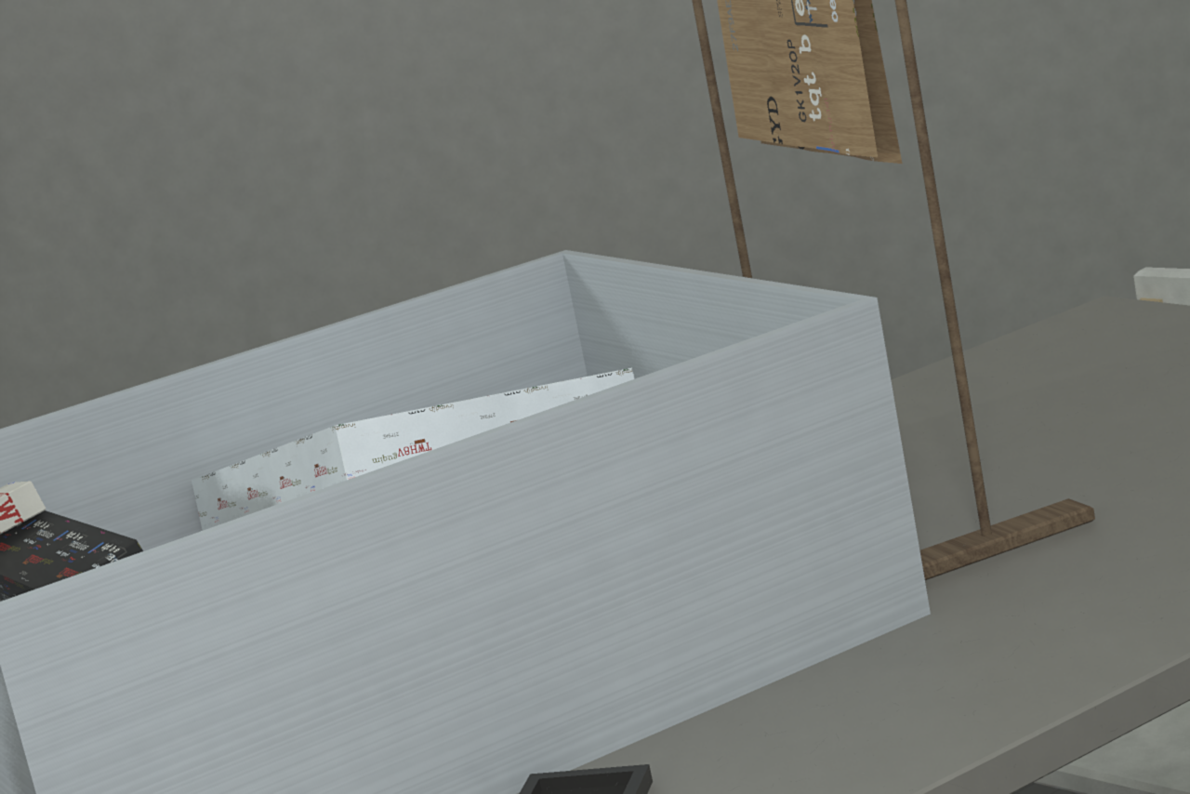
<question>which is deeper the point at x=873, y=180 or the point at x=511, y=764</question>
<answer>the point at x=873, y=180</answer>
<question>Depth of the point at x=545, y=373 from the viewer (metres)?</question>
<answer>1.88 m</answer>
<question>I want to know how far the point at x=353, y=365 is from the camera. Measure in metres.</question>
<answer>1.80 m</answer>
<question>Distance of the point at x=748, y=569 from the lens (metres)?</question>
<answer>1.52 m</answer>
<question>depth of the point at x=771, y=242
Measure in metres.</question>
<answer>4.84 m</answer>
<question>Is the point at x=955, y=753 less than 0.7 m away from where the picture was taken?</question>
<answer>nope</answer>
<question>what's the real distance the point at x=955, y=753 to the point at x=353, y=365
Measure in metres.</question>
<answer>0.61 m</answer>
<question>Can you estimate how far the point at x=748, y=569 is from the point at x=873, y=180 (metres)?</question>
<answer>3.35 m</answer>
